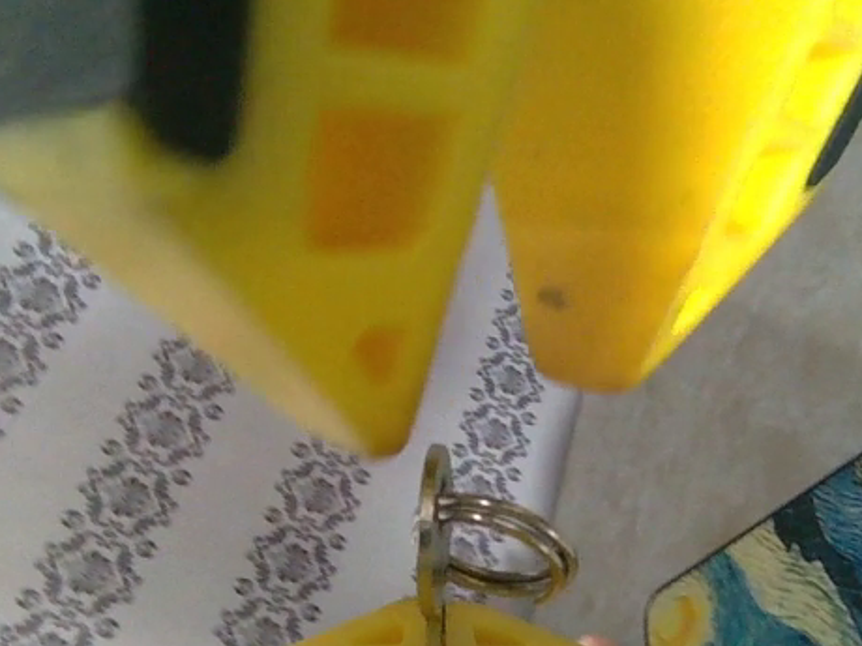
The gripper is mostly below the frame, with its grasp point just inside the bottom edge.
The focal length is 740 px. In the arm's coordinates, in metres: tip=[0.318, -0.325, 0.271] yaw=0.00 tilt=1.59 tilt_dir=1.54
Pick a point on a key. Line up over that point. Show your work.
Key: at (431, 553)
Where the gripper would land: right of the picture
Gap right in the picture ≈ 0.012 m, after correcting for the viewing angle (in raw pixels, the point is left of the landing spot)
Gap up in the picture ≈ 0.000 m
Picture right, in the arm's axes = (cos(yaw), sin(yaw)) = (cos(0.00), sin(0.00)) = (1.000, 0.000)
Picture up, in the arm's axes = (-sin(yaw), cos(yaw)) = (0.000, 1.000)
Move = gap right × picture right + gap up × picture up = 0.012 × (1.000, 0.000) + 0.000 × (0.000, 1.000) = (0.012, 0.000) m
Target = tip + move = (0.318, -0.325) + (0.012, 0.000) = (0.330, -0.325) m
Length of the move = √(0.012² + 0.000²) = 0.012 m
Lined up already (within 0.02 m)? 0.012 < 0.02, so yes
